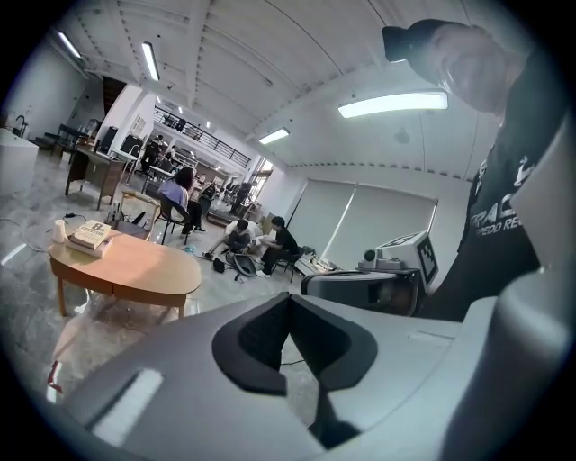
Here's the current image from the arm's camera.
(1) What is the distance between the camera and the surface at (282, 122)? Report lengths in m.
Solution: The camera is 2.545 m from the surface at (282, 122).
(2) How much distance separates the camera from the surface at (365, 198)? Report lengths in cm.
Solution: I'd say 280.8 cm.
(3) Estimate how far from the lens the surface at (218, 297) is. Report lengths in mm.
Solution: It's about 1261 mm away.
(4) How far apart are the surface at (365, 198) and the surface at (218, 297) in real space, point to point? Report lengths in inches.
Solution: ~129.0 in
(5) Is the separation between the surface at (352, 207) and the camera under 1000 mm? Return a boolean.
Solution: False
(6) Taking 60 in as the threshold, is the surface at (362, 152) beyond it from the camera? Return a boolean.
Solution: True
